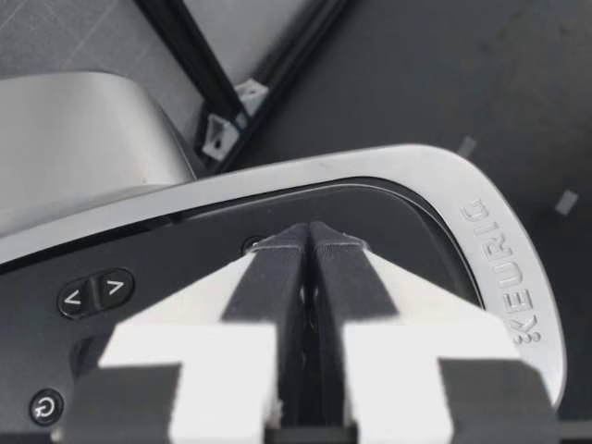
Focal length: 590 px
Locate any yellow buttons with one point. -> I can't see the yellow buttons here.
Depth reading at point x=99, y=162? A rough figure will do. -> 196 millimetres.
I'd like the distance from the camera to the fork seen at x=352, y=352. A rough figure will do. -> This image doesn't seem to have a fork in it.
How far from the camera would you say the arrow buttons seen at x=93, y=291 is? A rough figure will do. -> 163 millimetres.
